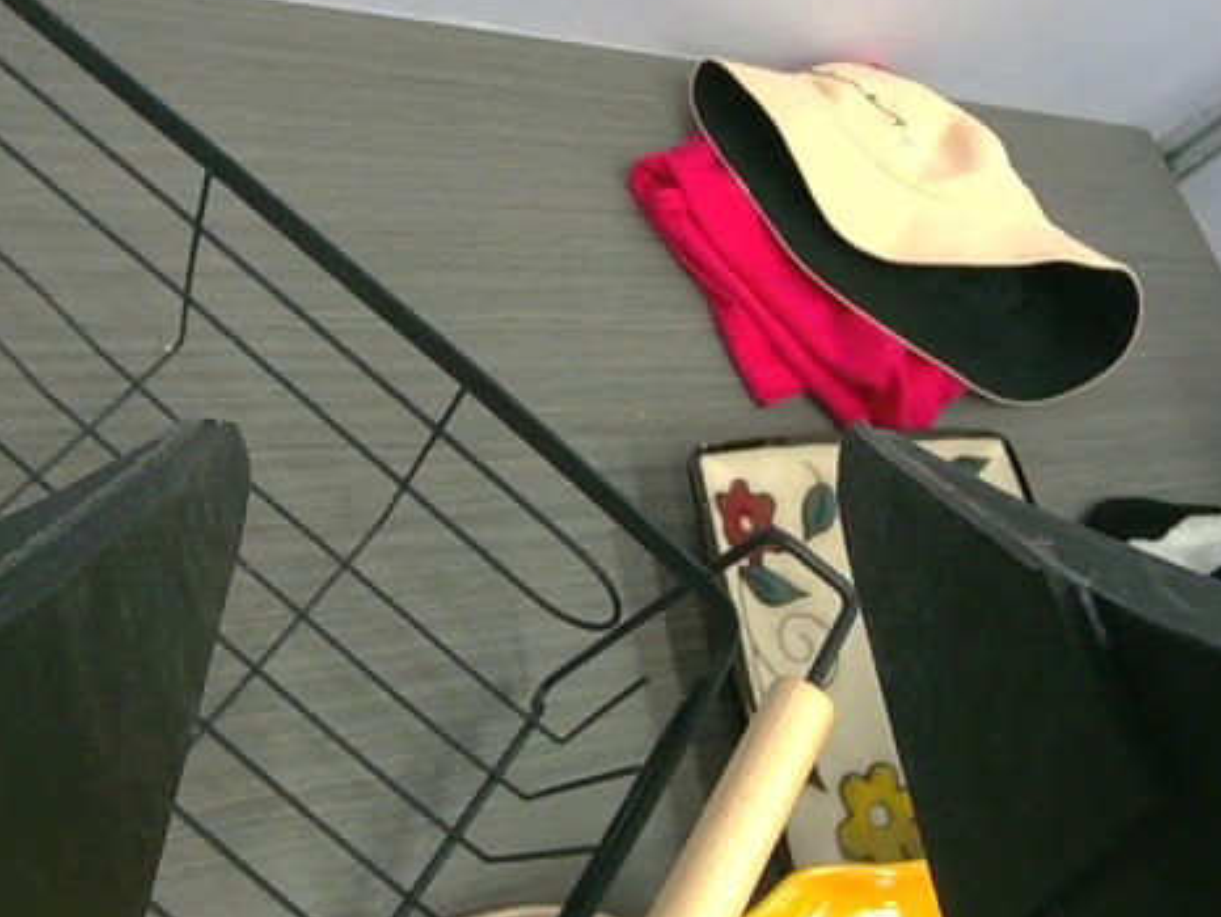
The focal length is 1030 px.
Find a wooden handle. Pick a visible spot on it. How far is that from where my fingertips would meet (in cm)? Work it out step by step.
Where the fingertips would meet: pixel (540, 446), depth ≈ 14.9 cm
Wooden handle: pixel (727, 852), depth ≈ 24.1 cm
Forward = object depth - fingertip depth = 24.1 - 14.9 = 9.2 cm
Right of the fingertips ≈ 4.2 cm
Down from the fingertips ≈ 10.8 cm
Straight-line distance = √(forward² + right² + down²) = √(9.2² + 4.2² + 10.8²) = 14.8 cm
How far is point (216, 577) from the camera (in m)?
0.137
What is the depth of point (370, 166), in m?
0.560
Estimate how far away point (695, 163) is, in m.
0.626
